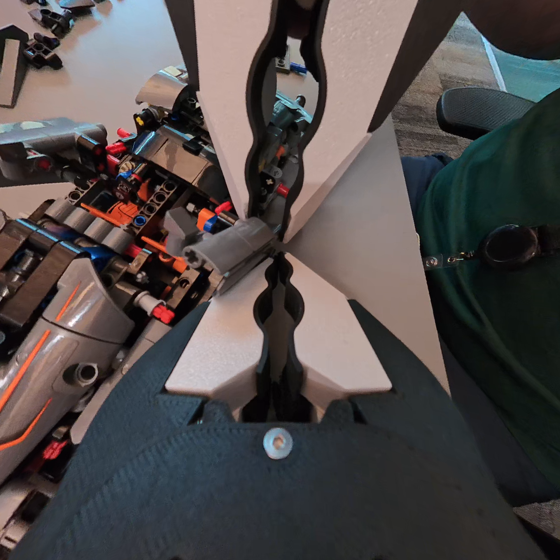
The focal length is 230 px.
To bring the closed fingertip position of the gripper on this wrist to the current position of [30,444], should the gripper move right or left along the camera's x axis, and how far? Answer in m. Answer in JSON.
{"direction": "left", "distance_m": 0.078}

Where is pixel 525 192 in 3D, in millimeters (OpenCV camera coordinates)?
(165, -59, 158)

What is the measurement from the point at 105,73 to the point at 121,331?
20.7 centimetres

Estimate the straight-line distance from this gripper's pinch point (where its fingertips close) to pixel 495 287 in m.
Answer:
0.159

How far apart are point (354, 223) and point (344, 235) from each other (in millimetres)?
14

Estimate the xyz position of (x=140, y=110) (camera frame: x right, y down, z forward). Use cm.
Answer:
(-10.2, -12.4, 17.2)

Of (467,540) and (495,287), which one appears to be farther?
(495,287)

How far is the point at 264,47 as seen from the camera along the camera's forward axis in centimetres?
7.5

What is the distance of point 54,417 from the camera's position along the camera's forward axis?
0.076 metres

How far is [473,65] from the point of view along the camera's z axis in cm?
152.8

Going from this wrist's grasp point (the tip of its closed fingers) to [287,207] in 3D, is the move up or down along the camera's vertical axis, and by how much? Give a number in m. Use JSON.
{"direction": "up", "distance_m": 0.019}

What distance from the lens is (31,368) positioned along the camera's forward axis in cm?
7.1

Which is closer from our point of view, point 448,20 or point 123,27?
point 448,20

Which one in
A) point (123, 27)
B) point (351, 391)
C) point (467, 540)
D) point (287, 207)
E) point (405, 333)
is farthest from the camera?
point (123, 27)

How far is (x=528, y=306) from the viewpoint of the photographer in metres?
0.156

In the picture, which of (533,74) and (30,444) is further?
(533,74)

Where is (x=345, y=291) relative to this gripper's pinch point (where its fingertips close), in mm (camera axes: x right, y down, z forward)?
(45, 23, 10)

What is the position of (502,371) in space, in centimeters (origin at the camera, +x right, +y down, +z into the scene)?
(17.1, 7.0, 18.0)

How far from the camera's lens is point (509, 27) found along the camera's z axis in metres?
0.193

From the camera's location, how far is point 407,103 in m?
1.338

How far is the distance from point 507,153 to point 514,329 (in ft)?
0.434

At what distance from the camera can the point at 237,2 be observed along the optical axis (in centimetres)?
7.0

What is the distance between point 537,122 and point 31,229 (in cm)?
30.2

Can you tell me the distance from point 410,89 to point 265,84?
180.3 cm

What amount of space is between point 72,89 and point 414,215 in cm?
31.9

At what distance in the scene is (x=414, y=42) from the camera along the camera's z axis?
71 mm

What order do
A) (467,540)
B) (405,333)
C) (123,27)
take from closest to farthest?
(467,540)
(405,333)
(123,27)
